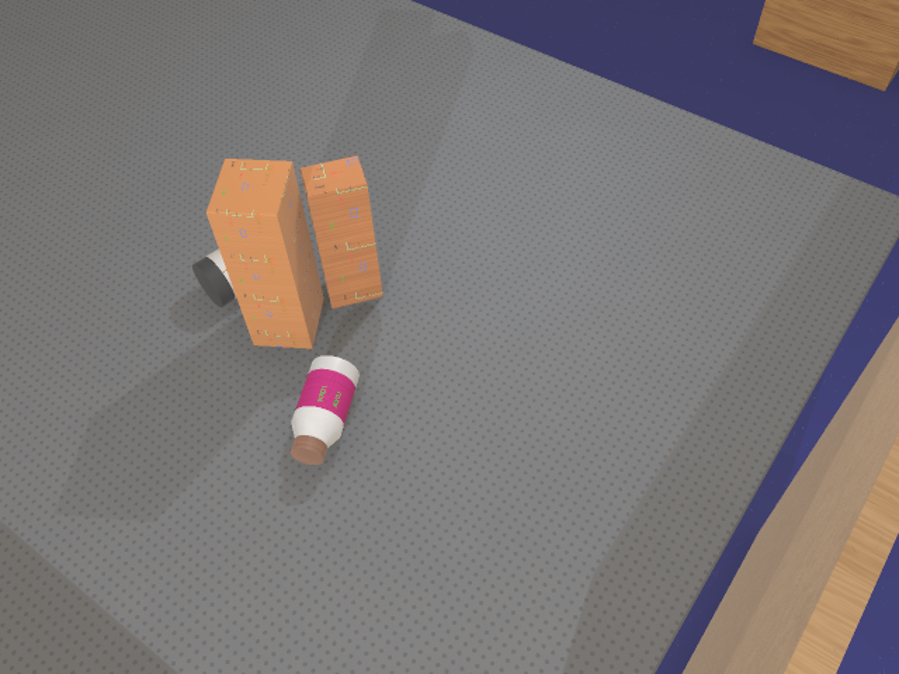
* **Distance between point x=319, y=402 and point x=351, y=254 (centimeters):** 15.3
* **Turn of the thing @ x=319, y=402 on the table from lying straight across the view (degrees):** 79
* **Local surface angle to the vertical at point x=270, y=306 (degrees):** 0
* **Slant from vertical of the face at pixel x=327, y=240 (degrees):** 0
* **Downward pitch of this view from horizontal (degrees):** 54
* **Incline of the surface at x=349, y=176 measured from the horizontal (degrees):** 0
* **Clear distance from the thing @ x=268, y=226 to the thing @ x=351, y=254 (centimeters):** 0.5
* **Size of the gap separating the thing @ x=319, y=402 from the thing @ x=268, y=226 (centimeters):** 3.7
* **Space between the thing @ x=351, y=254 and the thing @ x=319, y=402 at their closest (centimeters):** 8.6
